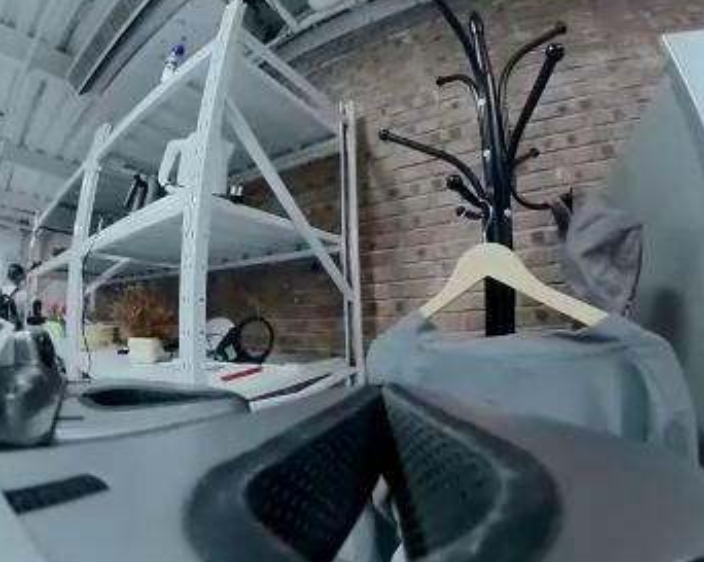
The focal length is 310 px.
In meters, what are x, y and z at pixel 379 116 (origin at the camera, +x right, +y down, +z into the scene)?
(0.106, -0.666, 1.147)

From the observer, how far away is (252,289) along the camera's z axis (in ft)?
4.740

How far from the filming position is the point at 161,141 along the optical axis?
109.0 centimetres

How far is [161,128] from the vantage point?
39.37 inches

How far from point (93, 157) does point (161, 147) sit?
1.165 feet

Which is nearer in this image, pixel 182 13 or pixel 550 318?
pixel 550 318

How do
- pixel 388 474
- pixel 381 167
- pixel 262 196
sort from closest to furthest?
1. pixel 388 474
2. pixel 381 167
3. pixel 262 196

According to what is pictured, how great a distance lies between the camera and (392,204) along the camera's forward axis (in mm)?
1099

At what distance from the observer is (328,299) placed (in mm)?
1224

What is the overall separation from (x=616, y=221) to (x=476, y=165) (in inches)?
27.33

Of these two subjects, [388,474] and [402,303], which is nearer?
[388,474]

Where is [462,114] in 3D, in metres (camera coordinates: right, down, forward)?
(0.391, -0.593, 0.969)

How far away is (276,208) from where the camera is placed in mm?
1403

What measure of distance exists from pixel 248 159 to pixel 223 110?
764mm

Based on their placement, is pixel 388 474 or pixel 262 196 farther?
pixel 262 196

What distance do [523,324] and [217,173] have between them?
3.305ft

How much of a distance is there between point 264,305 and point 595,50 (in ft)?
5.484

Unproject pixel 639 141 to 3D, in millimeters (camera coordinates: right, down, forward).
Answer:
(537, -247, 406)

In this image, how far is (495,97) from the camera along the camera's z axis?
1.467ft

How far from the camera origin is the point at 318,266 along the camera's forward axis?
1.256m

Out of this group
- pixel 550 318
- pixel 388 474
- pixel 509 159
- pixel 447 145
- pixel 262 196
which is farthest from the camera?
pixel 262 196

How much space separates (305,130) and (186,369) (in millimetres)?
926

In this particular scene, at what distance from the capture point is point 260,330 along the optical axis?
4.564 feet
